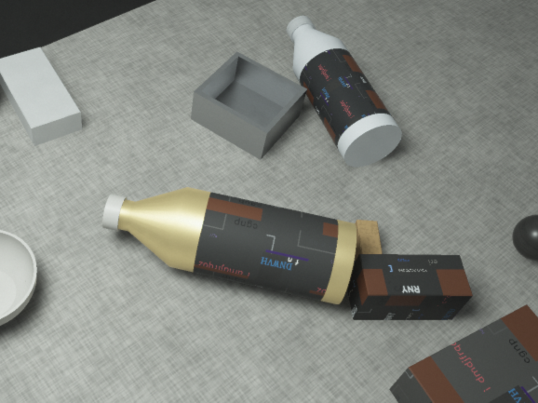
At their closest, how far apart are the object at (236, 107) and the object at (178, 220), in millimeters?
approximately 87 mm
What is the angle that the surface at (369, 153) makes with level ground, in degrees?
approximately 90°
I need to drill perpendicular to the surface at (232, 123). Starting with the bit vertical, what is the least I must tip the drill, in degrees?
approximately 90°
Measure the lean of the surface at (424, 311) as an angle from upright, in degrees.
approximately 0°
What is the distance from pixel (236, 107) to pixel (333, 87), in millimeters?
approximately 104 mm
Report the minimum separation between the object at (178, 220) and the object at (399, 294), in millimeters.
approximately 9 mm
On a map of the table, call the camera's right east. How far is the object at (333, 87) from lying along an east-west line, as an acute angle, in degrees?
approximately 68°
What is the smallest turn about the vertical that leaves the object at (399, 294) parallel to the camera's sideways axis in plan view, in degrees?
approximately 6°
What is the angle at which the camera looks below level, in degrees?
approximately 53°
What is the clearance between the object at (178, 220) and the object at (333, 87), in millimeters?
approximately 94 mm
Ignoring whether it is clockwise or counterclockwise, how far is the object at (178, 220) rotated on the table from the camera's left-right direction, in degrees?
approximately 8°
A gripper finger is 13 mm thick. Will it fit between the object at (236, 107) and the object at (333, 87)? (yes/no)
no
